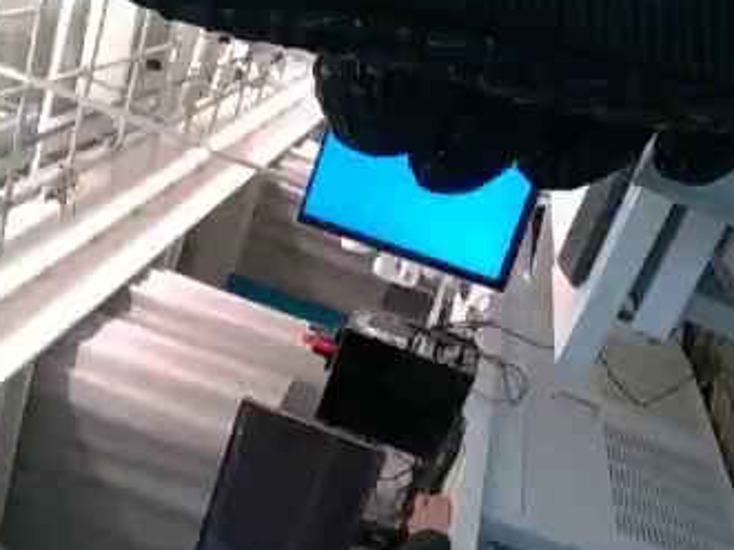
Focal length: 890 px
Prompt: Let me know the depth of the surface at x=568, y=47.
Response: Roughly 7.0 cm from the viewpoint.

Prompt: What's the depth of the surface at x=411, y=27 in this frame?
Response: Roughly 7.6 cm from the viewpoint.

Prompt: how far between the surface at x=411, y=27 and the surface at x=389, y=54
Response: Somewhere around 0.5 cm.

Prompt: Along the viewing direction, how far away is the surface at x=389, y=54?
Response: Looks like 8.0 cm.

